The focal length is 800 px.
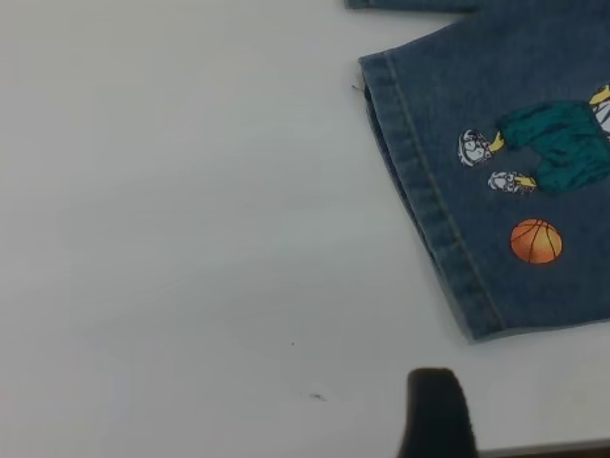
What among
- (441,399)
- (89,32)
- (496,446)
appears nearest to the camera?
(441,399)

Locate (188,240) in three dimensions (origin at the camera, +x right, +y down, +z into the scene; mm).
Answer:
(-61, 6, 425)

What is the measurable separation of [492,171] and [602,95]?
0.268ft

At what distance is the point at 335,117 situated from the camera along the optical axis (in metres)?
0.459

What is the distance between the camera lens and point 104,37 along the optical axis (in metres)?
0.502

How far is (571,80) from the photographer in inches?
17.88

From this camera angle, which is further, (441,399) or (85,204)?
(85,204)

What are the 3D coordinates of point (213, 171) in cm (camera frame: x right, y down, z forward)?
(-5.1, -3.2, 44.7)

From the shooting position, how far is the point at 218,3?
1.675 ft

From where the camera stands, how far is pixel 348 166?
442 mm

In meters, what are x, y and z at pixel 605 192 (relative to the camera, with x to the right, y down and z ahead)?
(0.157, -0.019, 0.418)

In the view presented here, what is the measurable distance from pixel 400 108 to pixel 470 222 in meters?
0.081

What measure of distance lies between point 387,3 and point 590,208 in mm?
179

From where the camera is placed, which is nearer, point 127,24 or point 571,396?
point 571,396

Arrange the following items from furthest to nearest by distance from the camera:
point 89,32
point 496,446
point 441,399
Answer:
point 89,32 > point 496,446 > point 441,399

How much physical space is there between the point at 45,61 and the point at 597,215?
0.331 m

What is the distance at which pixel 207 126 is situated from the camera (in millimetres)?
463

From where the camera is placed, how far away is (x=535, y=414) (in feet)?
1.197

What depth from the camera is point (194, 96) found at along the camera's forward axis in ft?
1.556

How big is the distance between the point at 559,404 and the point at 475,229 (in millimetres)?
97

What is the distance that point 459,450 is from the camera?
0.328ft

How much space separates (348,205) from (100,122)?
0.505 feet
